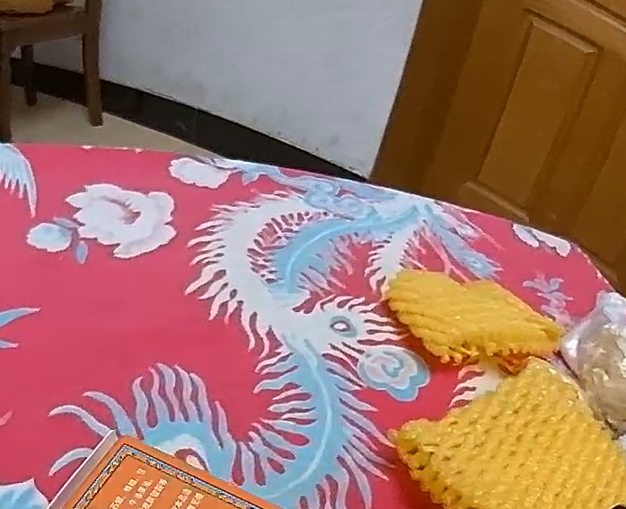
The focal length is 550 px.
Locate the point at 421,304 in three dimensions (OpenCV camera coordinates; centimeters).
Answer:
(5.1, 2.1, 25.9)

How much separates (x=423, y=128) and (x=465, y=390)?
1327 millimetres

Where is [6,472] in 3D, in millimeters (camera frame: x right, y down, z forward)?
(-94, 65, 142)

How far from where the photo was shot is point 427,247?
35.5 cm

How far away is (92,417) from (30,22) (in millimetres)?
1515

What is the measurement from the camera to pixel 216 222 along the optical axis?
301 mm

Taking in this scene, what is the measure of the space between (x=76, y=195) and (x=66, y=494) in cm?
22.7

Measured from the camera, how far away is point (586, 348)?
0.29 metres

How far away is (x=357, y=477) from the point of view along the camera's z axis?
0.606 feet

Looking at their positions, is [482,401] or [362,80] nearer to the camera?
[482,401]

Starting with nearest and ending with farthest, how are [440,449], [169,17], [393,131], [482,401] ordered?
[440,449] → [482,401] → [393,131] → [169,17]

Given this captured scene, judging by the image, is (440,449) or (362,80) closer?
(440,449)

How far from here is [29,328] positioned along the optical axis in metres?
0.20

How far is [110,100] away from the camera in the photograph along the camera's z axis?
184.4 centimetres

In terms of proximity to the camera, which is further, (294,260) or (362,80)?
(362,80)

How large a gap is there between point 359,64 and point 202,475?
4.842 feet

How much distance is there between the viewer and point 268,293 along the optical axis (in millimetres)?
258

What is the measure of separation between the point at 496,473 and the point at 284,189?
23.9 cm

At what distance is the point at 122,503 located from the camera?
94mm

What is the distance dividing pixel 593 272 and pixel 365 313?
0.28m

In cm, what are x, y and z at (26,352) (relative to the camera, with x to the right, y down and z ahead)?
(-10.7, 3.4, 18.6)

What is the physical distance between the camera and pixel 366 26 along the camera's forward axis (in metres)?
1.41

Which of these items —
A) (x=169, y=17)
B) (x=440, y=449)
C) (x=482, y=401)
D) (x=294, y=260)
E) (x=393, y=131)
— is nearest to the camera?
(x=440, y=449)
